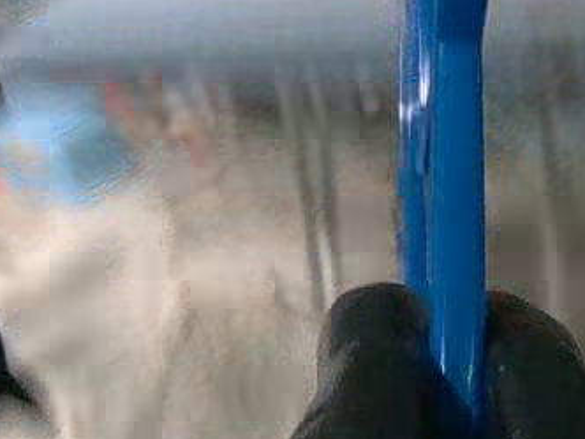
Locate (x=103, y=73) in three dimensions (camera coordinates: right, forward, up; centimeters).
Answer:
(-11.7, 48.1, 9.1)

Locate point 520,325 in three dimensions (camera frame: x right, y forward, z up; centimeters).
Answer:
(2.4, 7.3, -1.1)

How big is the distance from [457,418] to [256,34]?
42.3cm

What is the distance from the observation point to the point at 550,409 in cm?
6.2

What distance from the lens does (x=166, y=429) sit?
1161mm

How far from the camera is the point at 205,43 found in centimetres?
47.1

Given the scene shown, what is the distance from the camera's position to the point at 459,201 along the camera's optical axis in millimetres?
82

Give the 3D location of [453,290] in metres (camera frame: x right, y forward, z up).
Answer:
(0.018, 0.077, -0.008)

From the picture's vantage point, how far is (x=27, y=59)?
47.8 cm

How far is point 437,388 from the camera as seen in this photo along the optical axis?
0.071m

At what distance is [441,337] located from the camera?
0.244 ft

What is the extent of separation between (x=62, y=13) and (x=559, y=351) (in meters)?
0.525

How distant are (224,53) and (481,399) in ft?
1.397

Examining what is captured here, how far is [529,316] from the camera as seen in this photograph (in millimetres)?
75

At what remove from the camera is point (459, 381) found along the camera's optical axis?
0.072 m
